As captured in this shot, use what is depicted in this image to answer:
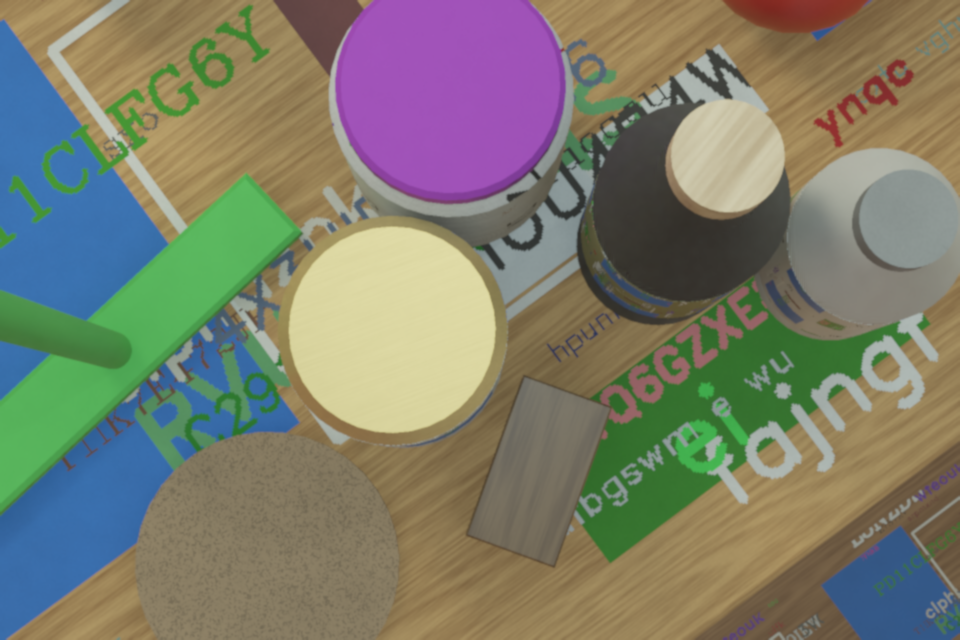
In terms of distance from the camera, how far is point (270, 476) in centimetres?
78.6

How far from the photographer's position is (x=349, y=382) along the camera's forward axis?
68.3 centimetres

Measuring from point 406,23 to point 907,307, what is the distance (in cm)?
18.3

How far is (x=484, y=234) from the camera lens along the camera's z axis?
756mm

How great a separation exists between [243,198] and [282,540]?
126 mm

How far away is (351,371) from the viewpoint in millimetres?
683

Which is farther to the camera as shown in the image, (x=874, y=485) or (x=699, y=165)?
(x=874, y=485)

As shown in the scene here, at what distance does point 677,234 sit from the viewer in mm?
621

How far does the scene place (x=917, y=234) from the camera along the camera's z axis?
64.6cm

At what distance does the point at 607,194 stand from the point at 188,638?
250mm

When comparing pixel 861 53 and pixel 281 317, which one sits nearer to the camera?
pixel 281 317

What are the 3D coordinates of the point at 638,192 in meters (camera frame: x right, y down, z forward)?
(0.047, -0.037, 0.628)

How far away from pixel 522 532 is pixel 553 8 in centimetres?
19.9

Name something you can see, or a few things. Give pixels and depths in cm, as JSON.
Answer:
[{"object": "can", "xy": [393, 332], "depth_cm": 68.4}]

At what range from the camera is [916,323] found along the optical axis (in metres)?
0.794

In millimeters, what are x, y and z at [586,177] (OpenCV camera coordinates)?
(40, -53, 798)

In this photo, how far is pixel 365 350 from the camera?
0.683m

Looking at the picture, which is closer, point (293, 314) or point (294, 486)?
point (293, 314)
